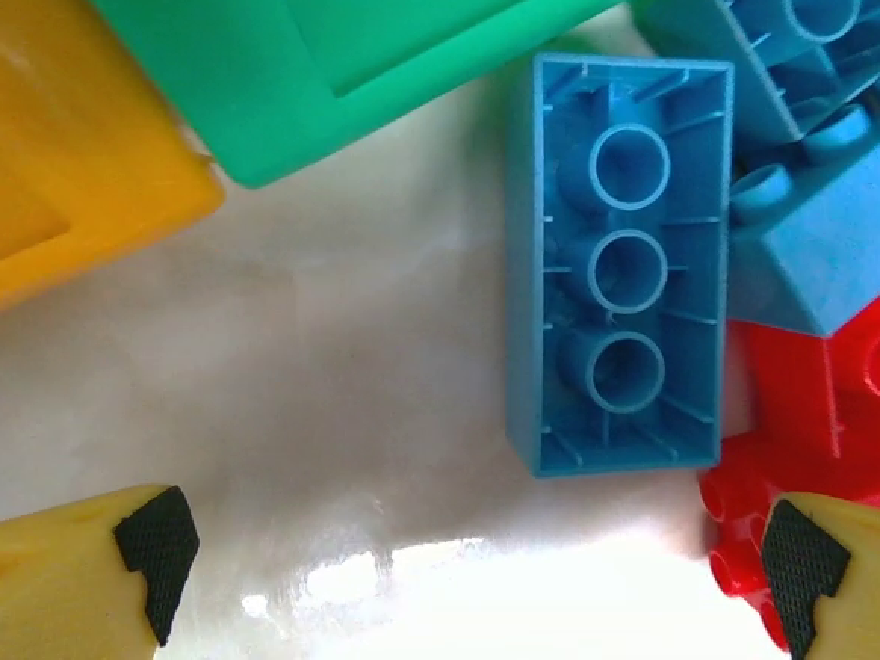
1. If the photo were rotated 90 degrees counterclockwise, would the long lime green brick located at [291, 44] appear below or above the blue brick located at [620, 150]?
below
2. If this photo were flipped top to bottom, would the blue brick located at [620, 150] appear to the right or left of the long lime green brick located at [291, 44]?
right
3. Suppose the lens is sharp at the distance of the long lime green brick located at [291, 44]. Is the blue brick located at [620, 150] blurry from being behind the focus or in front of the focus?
behind the focus
